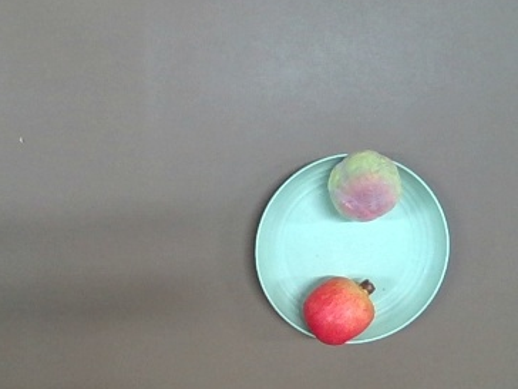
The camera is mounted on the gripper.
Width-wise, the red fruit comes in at 8 cm.
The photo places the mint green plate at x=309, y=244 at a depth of 65 cm.
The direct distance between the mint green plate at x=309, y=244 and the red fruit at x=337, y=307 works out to 8 cm.
